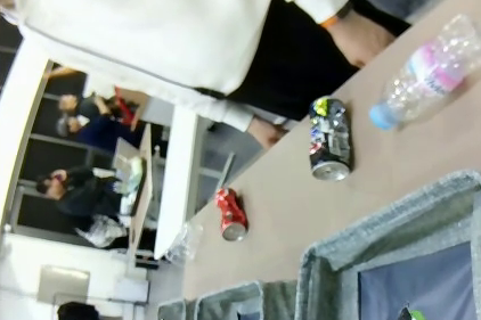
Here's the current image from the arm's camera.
Query: If a robot asked for the item further left, in the camera's view, chose wrongly, which did it take, the red can at <228, 203> or the dark can at <329, 121>?
A. the dark can
B. the red can
Result: A.
Query: If you listed the objects in the order a Hebrew reader scans a line, which comes last, the red can at <228, 203> or the dark can at <329, 121>?
A. the red can
B. the dark can
Result: A.
